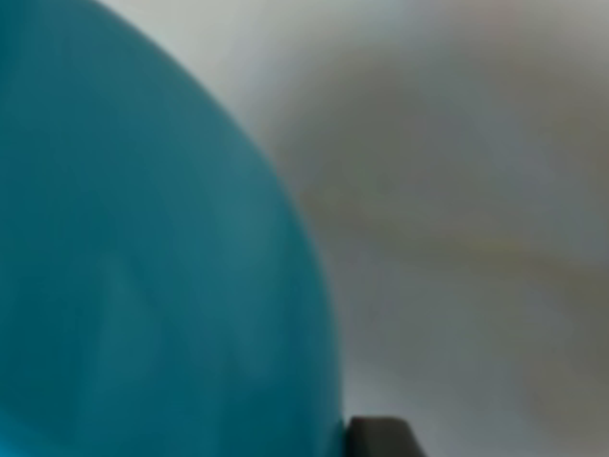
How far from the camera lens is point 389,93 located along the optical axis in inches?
9.69

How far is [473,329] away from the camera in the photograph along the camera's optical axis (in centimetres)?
26.7

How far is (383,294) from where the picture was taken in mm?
264

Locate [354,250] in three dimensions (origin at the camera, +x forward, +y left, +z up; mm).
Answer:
(260, -11, -5)

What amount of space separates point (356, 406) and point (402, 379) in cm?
1.3

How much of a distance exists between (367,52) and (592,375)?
3.63 inches

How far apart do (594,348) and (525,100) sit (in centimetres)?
6.1

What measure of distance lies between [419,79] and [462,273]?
0.150ft

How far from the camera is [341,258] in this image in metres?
0.260

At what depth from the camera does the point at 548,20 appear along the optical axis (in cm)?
24.0

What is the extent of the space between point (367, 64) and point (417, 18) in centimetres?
1.4

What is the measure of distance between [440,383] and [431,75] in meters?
0.073

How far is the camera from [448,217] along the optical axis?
10.11 inches

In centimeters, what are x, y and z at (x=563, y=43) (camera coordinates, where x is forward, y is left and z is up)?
(24.2, -5.3, 3.8)

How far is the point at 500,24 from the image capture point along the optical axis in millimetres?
241

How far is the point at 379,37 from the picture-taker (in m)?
0.242

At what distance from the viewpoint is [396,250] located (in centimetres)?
26.0

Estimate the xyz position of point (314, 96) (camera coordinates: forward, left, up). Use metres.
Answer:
(0.246, -0.002, 0.028)
